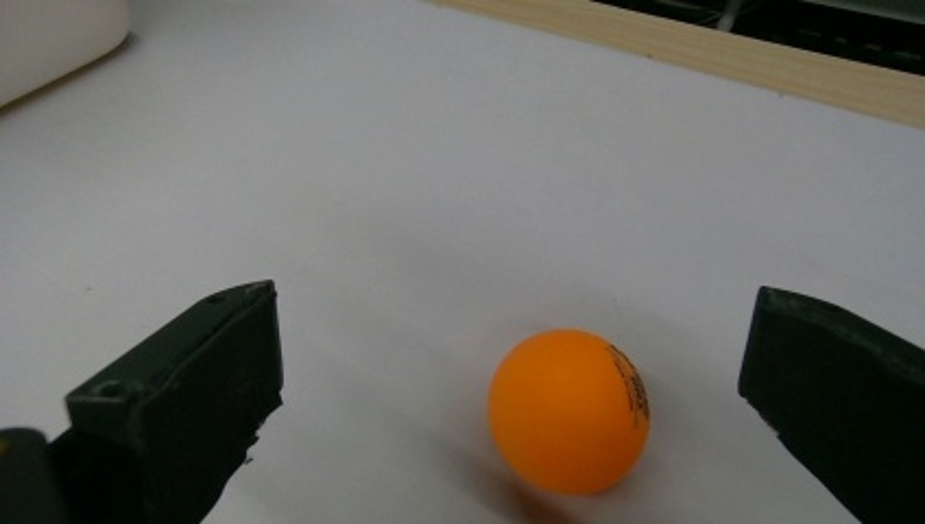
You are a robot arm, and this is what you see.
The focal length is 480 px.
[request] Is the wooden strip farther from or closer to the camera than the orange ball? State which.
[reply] Farther
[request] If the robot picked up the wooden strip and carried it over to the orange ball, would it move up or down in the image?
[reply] Down
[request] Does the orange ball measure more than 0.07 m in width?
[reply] No
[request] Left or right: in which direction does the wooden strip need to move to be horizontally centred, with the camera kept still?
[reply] Left
